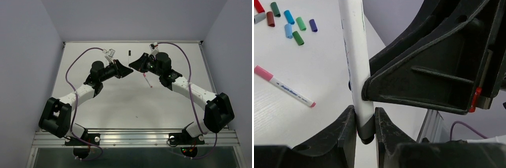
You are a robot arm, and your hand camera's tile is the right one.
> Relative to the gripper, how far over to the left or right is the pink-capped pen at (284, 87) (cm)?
It's 15.5cm left.
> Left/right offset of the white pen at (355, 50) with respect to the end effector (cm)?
Probably 0.5cm left.
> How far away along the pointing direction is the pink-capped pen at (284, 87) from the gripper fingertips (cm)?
14.3cm in the pointing direction.
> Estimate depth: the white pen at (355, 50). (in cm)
Depth: 11.3cm.
